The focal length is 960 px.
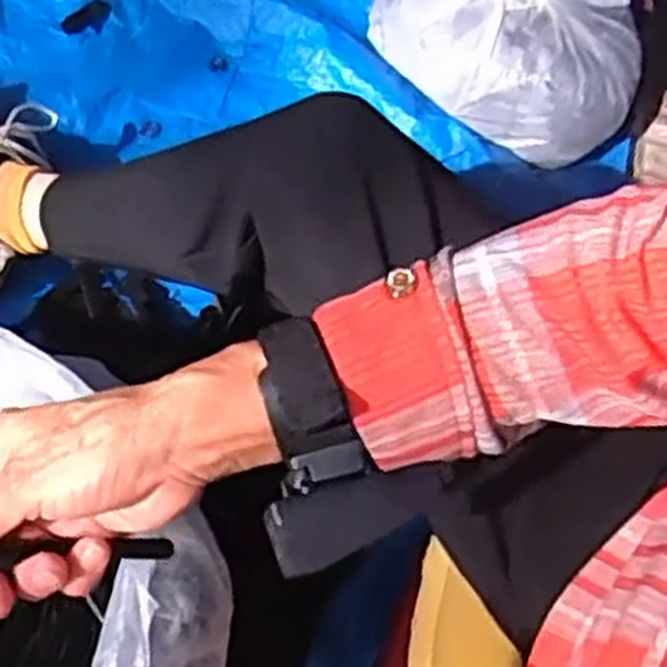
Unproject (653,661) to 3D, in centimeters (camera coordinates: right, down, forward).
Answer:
(11.5, 11.8, 37.6)

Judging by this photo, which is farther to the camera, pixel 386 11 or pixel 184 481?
pixel 386 11

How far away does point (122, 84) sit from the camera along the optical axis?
3.281 feet

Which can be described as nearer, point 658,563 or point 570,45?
point 658,563

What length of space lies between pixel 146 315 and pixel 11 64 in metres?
0.343

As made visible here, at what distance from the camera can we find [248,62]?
101.7cm

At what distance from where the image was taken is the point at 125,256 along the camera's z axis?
0.723 metres

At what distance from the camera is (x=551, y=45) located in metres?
0.941

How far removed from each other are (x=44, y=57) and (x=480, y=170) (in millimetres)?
473

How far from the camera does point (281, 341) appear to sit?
1.219 feet

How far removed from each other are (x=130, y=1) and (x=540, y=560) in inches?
30.84

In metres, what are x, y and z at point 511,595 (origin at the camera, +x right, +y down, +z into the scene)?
(0.090, 0.133, 0.519)

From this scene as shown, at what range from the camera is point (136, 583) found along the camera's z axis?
0.452m

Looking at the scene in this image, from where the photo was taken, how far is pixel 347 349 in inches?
14.31

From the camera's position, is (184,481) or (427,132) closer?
(184,481)

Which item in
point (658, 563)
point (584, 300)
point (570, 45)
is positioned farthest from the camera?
point (570, 45)

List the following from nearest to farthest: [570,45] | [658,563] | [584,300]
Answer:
[584,300]
[658,563]
[570,45]

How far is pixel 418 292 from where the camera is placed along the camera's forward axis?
36.6 centimetres

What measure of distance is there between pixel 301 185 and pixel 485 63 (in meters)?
0.425

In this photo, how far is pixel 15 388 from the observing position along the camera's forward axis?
1.556 ft

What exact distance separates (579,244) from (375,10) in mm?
725

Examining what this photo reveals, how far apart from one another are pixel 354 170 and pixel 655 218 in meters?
0.251

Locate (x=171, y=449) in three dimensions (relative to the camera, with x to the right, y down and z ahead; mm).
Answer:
(-62, 44, 369)
